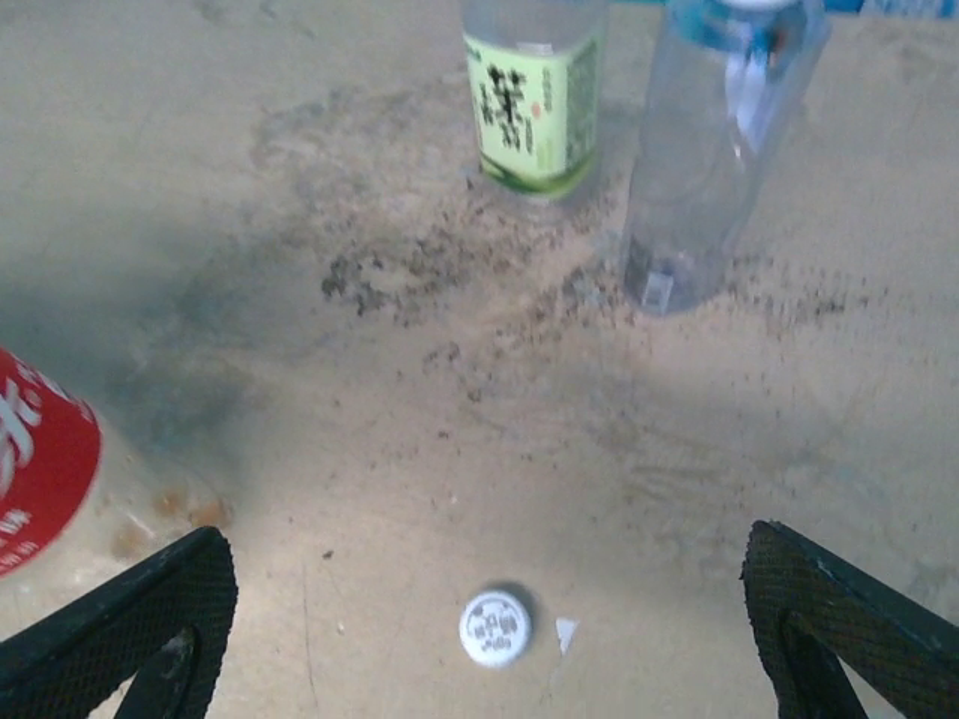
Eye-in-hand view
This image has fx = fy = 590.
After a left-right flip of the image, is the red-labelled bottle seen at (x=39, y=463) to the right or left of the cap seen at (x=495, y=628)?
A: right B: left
A
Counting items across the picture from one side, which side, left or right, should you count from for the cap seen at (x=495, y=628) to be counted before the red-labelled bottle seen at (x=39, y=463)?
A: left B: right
B
